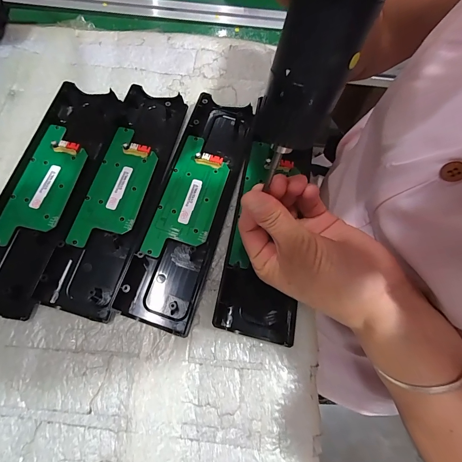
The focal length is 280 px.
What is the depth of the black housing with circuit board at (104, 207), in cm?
28.5
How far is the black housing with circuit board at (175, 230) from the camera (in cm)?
28.2
